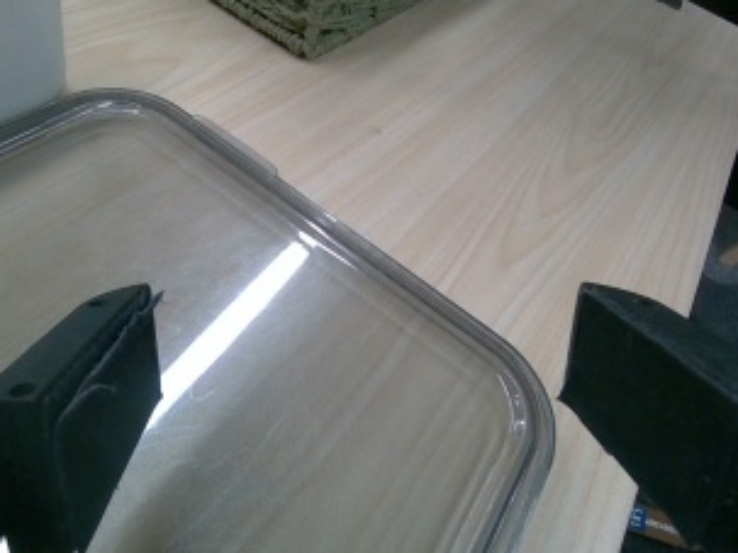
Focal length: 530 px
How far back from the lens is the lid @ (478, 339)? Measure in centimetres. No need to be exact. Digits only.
18
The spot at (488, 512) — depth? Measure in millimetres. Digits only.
148
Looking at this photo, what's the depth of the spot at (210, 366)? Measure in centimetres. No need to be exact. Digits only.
15
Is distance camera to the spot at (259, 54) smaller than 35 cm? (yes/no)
Yes
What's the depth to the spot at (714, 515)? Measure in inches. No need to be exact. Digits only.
3
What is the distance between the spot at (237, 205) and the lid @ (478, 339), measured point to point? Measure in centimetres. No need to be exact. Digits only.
10
